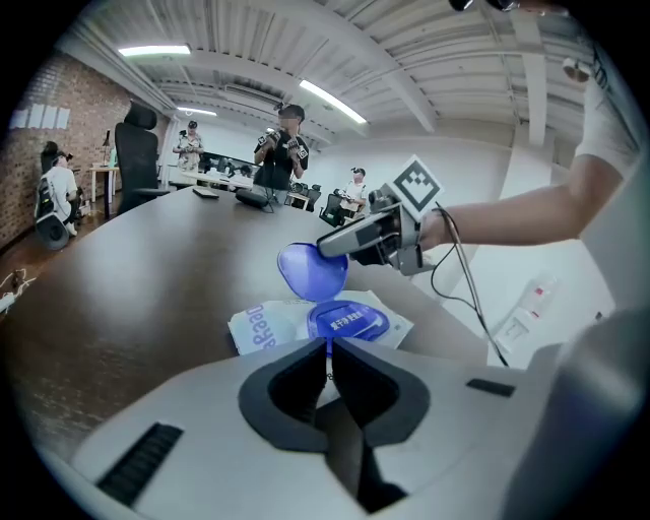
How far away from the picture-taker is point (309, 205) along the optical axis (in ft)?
13.684

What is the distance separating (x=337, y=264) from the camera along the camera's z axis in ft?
0.745

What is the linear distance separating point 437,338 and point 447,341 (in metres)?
0.029

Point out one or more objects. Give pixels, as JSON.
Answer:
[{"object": "blue oval lid", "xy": [313, 272]}]

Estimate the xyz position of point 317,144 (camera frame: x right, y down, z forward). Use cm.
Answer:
(-35.2, -427.7, 488.0)

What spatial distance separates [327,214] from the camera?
353.9 cm

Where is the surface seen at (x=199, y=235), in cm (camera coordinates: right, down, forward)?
(-25.5, -5.1, 25.4)

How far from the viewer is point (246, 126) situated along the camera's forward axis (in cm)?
367.1

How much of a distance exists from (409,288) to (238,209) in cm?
63.9

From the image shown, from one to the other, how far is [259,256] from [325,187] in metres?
4.676

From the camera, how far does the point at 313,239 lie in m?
0.516

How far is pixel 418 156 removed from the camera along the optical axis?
2.134m

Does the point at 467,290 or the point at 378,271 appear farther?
the point at 467,290

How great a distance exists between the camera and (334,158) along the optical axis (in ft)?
13.333

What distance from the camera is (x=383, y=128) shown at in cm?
262.7

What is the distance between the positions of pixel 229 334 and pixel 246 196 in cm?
65.4

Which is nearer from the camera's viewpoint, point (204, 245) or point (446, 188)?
point (204, 245)

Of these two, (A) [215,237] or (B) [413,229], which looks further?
(A) [215,237]
